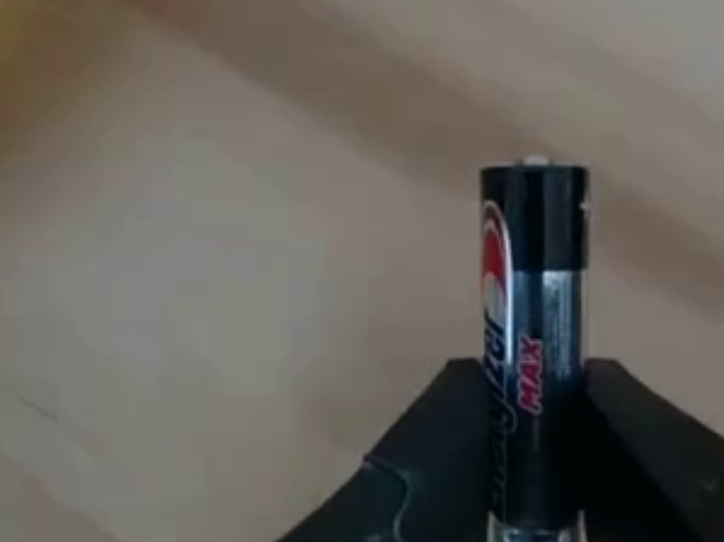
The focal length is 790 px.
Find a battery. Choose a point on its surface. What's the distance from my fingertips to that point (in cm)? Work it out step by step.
Where the fingertips would meet: pixel (529, 389), depth ≈ 10.9 cm
Battery: pixel (533, 199), depth ≈ 9.4 cm
Ahead = object depth - fingertip depth = 9.4 - 10.9 = -1.5 cm
Right of the fingertips ≈ -0.1 cm
Down from the fingertips ≈ -2.5 cm
Straight-line distance = √(ahead² + right² + down²) = √((-1.5)² + (-0.1)² + (-2.5)²) = 2.9 cm
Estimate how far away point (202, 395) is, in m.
0.189
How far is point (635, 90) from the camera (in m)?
0.198
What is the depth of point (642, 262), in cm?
19.2
